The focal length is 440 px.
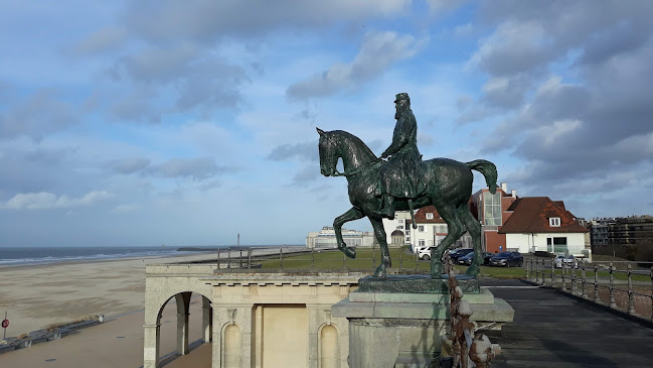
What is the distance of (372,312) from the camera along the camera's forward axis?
538 centimetres

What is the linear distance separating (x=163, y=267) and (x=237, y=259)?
410 cm

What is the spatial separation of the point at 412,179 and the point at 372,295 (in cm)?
177

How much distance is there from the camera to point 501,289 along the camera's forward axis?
2053 centimetres

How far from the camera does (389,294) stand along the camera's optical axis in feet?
18.5

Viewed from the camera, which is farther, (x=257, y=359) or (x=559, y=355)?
(x=257, y=359)

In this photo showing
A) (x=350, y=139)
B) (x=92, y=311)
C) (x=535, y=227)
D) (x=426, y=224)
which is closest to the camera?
(x=350, y=139)

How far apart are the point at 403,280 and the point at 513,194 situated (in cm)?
6867

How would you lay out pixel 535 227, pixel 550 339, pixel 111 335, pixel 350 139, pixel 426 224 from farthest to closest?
1. pixel 426 224
2. pixel 535 227
3. pixel 111 335
4. pixel 550 339
5. pixel 350 139

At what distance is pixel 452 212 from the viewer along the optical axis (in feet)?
21.4

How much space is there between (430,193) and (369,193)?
88cm

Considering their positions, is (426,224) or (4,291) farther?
(426,224)

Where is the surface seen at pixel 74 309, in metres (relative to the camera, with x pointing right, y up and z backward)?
(-24.61, -12.21, -42.88)

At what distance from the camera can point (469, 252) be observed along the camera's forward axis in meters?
43.9

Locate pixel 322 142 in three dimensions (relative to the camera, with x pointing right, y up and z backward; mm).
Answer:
(-66, 675, -7164)

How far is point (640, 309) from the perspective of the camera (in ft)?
51.7

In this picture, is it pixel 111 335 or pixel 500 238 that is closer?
pixel 111 335

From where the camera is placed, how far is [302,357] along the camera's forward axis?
20594 millimetres

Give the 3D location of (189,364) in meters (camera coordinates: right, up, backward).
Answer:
(-7.50, -9.87, -24.00)

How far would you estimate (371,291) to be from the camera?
5820 millimetres

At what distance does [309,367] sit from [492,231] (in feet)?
140

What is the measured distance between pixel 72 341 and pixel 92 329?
406cm

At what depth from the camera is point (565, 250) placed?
5059 centimetres
